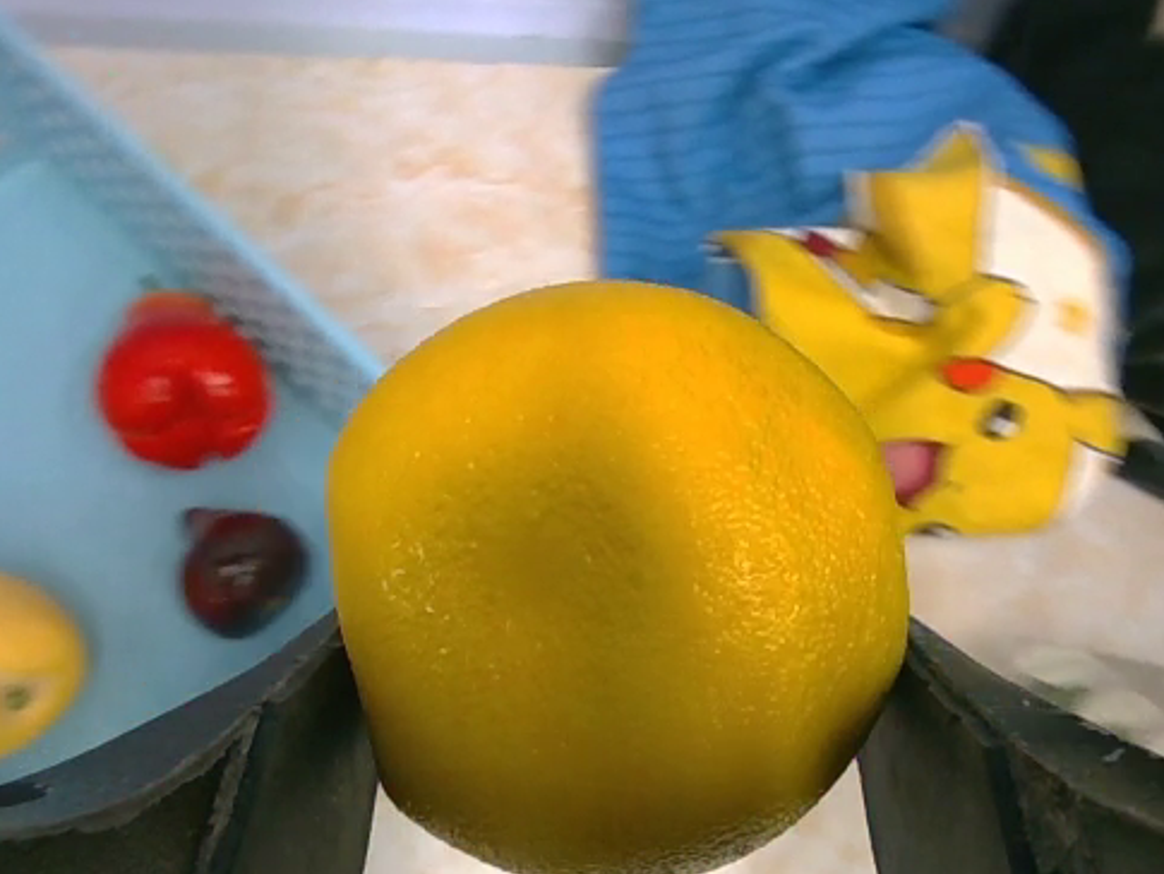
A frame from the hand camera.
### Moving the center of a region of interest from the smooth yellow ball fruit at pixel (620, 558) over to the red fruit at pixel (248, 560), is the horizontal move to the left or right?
Left

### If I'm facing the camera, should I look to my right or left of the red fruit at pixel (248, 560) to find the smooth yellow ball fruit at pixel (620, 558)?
Left

